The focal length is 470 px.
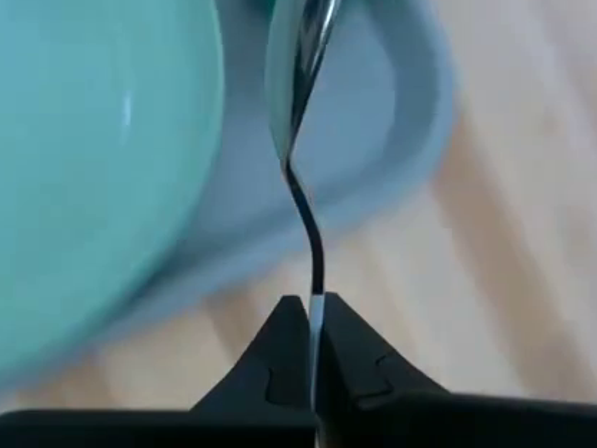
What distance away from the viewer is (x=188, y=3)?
0.664 feet

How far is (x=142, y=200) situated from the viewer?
0.21 metres

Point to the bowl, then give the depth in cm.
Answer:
(2, 162), 19.9 cm

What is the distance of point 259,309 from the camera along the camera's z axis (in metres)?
0.23

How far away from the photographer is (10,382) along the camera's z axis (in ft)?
0.58

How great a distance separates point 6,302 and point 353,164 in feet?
0.60

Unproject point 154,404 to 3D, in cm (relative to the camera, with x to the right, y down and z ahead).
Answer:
(-7.1, 8.8, 21.5)

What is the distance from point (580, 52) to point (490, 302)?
16.6cm

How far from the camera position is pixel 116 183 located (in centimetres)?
21.0

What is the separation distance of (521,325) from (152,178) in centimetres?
22.2

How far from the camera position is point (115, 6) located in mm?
215

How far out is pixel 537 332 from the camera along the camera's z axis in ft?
0.91

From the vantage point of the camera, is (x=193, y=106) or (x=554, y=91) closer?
(x=193, y=106)

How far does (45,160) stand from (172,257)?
7.6cm

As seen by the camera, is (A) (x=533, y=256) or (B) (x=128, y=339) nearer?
(B) (x=128, y=339)

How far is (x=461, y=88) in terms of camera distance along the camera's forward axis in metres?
0.28

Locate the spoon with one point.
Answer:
(299,62)

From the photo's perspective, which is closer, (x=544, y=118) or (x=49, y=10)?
(x=49, y=10)

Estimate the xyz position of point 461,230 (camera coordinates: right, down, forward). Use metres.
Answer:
(0.091, 0.004, 0.270)
